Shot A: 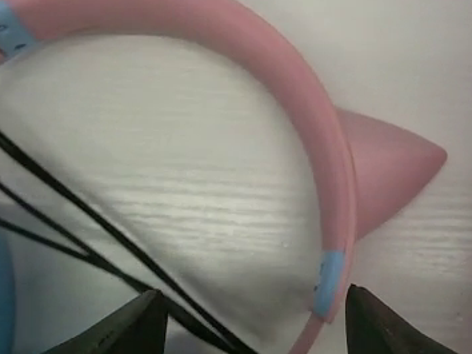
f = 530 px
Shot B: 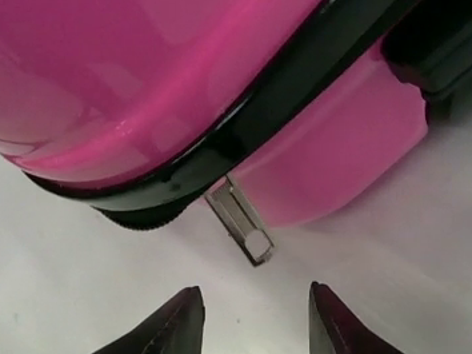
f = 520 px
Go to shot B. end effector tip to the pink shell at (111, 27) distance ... 8 centimetres
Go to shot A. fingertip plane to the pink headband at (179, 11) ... 10 centimetres
